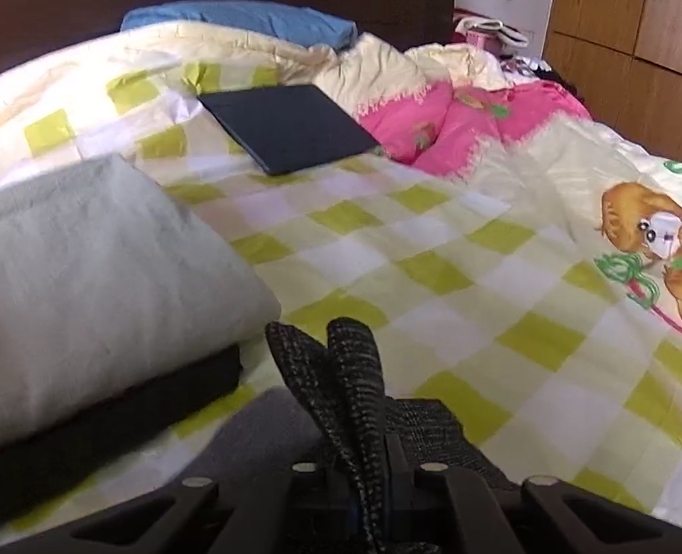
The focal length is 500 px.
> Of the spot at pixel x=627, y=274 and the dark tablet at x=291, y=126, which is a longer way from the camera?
dark tablet at x=291, y=126
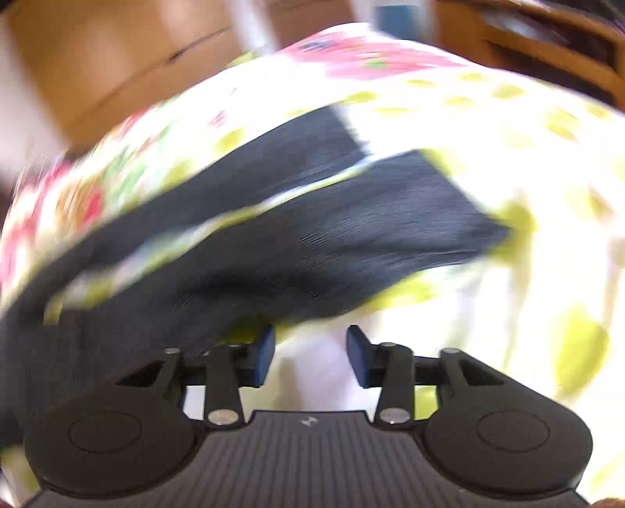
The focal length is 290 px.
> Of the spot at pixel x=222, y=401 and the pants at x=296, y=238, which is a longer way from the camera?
pants at x=296, y=238
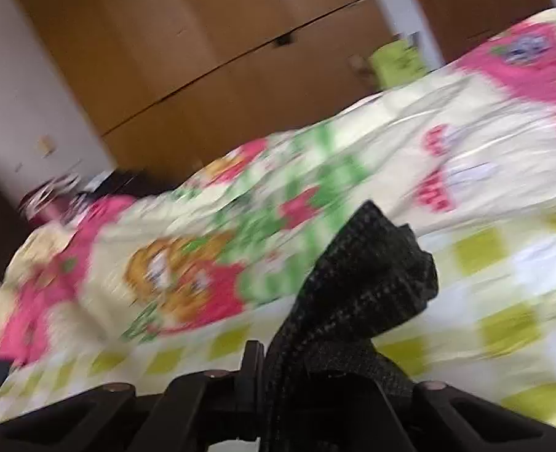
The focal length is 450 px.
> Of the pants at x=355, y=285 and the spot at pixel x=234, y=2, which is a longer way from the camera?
spot at pixel x=234, y=2
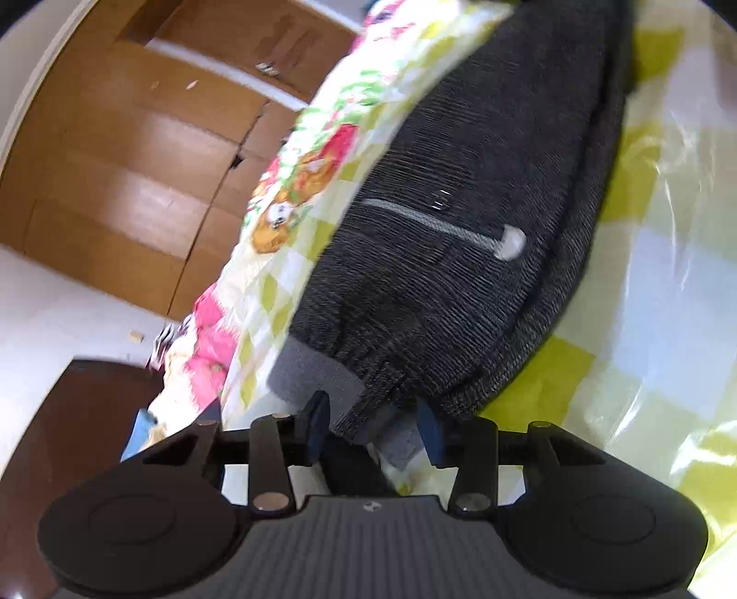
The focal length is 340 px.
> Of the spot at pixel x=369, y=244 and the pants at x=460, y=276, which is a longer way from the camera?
spot at pixel x=369, y=244
